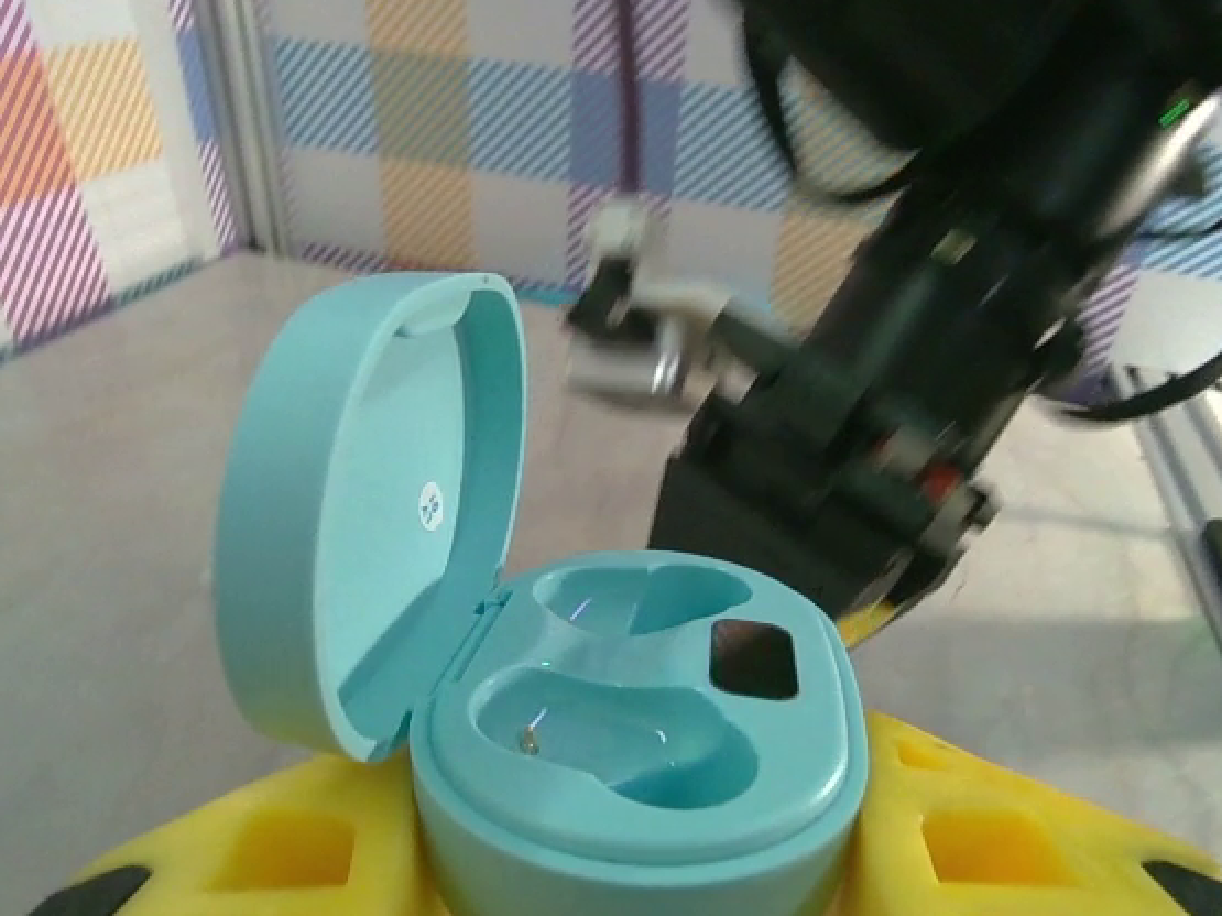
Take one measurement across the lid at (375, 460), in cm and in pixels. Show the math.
True span ≈ 3.7 cm
Edge pixels: (322, 747), (411, 273)
Span in pixels = √((411 − 322)² + (747 − 273)²) = 482 px
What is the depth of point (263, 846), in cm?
6.7
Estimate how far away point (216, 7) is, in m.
0.690
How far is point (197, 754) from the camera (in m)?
0.313
